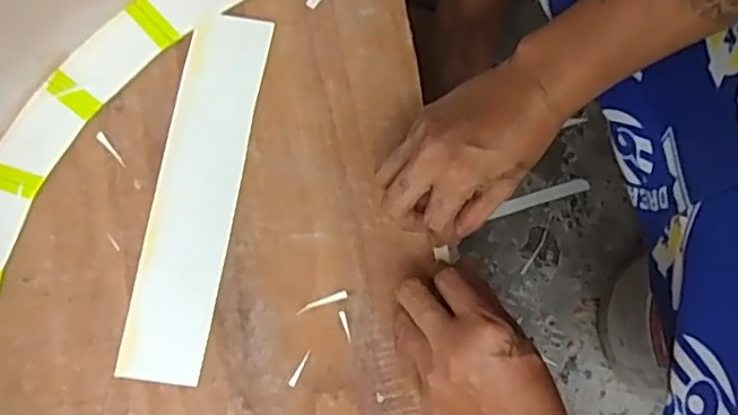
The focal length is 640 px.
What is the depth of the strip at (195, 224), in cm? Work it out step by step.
Edges: (236, 16), (154, 383)
Physical size ≈ 26.9 cm
Apparent size = √((236 − 154)² + (383 − 16)²) = 376 px
Distance = focal length × physical size ÷ apparent size = 640 × 26.9 ÷ 376 = 45.8 cm
